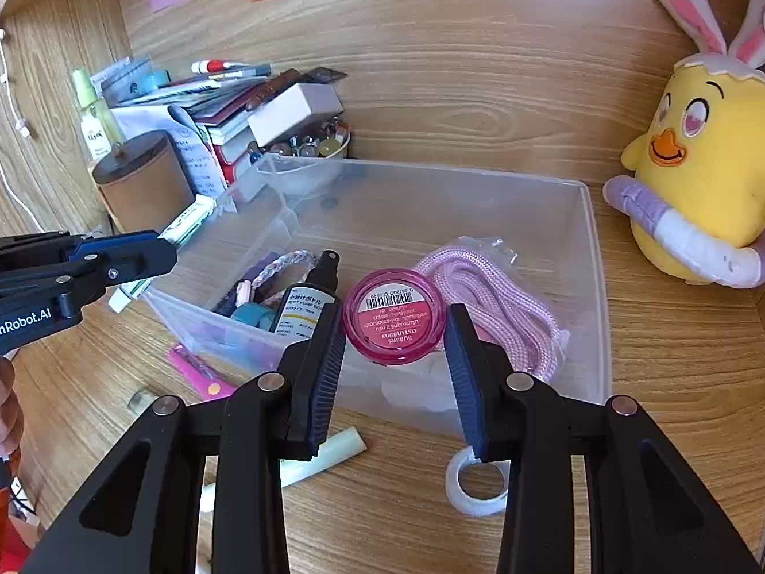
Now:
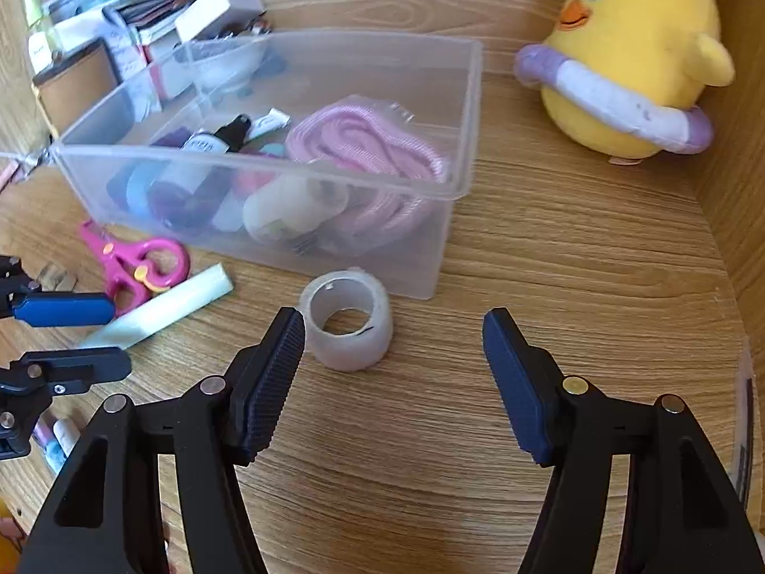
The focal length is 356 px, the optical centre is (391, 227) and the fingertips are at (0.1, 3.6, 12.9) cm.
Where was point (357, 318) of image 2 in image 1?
[493, 483]
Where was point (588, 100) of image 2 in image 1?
[683, 254]
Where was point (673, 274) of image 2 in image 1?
[733, 392]
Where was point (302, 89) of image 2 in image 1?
[393, 208]
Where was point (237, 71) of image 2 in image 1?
[321, 180]
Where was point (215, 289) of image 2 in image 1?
[350, 447]
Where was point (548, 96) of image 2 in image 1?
[640, 231]
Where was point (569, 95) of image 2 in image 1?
[666, 246]
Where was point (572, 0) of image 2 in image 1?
[666, 129]
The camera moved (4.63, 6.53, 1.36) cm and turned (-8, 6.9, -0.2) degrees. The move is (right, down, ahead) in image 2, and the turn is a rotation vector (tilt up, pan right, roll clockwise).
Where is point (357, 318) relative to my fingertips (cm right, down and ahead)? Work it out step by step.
In image 1: (493, 483)
Lens distortion: too large to triangulate
Estimated depth ≈ 16.1 cm
Right of the camera = (x - centre x) · depth / focal length = (357 - 391) · 16.1 / 356 = -1.5 cm
Down from the camera = (y - centre y) · depth / focal length = (318 - 227) · 16.1 / 356 = 4.1 cm
Offset = (right, down, depth) - fingertips = (-1.5, 4.1, 16.1) - (0.1, 3.6, 12.9) = (-1.6, 0.5, 3.2) cm
Between the fingers? no
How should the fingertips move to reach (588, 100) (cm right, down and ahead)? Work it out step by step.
In image 1: (683, 254)
Lens distortion: too large to triangulate
Estimated depth ≈ 17.1 cm
Right of the camera ≈ 11.3 cm
Down from the camera ≈ -7.3 cm
Offset = (right, down, depth) - fingertips = (11.3, -7.3, 17.1) - (0.1, 3.6, 12.9) = (11.2, -10.9, 4.2) cm
Between the fingers? no
